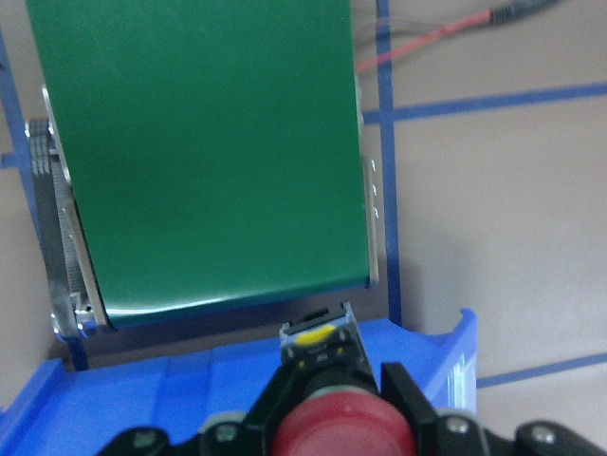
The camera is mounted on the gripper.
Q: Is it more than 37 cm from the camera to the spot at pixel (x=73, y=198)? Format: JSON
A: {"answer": false}
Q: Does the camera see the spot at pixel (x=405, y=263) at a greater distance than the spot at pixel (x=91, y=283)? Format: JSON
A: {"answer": true}
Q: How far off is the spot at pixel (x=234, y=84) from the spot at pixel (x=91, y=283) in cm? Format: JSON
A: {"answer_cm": 13}
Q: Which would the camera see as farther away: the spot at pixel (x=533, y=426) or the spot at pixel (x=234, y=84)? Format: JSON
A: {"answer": "spot at pixel (x=234, y=84)"}
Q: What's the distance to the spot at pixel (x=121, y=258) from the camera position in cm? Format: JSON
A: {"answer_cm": 23}
